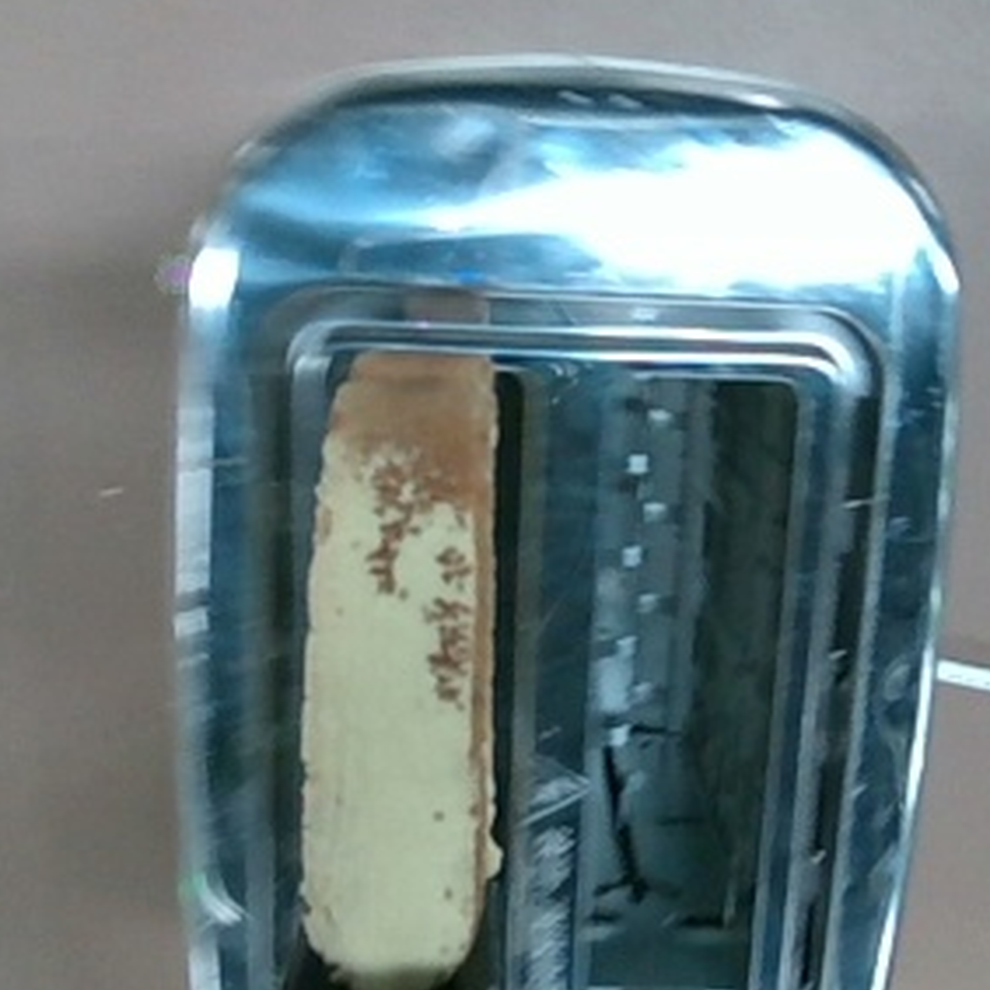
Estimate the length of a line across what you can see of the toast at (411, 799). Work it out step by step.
Physical span ≈ 1.7 cm
Edges: (306, 799), (491, 799)
Span in the image = 491 − 306 = 185 px
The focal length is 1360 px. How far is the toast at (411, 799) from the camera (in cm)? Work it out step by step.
Distance = focal length × physical span / span in the image = 1360 × 1.7 / 185 = 12.5 cm
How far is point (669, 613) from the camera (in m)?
0.293
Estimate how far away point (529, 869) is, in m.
0.288
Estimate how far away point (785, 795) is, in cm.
28.7
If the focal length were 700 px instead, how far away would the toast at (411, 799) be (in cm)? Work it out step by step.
Distance = focal length × physical span / span in the image = 700 × 1.7 / 185 = 6.4 cm
